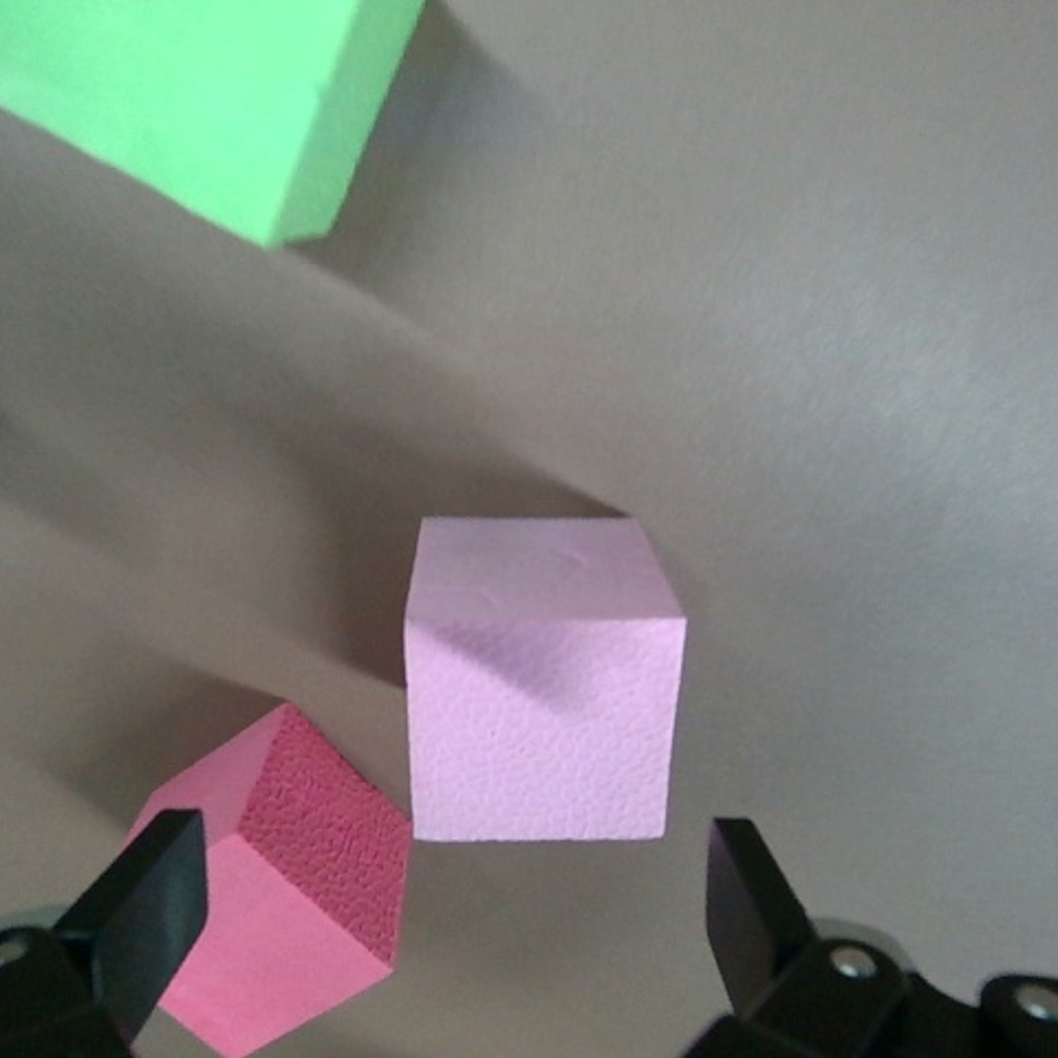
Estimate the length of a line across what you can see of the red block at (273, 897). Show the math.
Actual span ≈ 8.3 cm
Edge pixels: (187, 770), (344, 1002)
Apparent span = √((344 − 187)² + (1002 − 770)²) = 280 px
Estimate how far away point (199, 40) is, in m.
0.143
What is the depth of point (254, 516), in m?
0.239
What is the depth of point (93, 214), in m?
0.208
